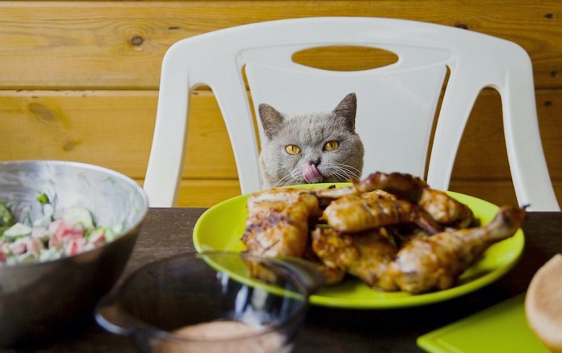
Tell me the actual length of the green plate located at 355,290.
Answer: ~255 millimetres
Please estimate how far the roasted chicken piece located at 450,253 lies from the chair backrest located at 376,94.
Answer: ~440 millimetres
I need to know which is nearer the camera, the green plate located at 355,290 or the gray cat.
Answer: The green plate
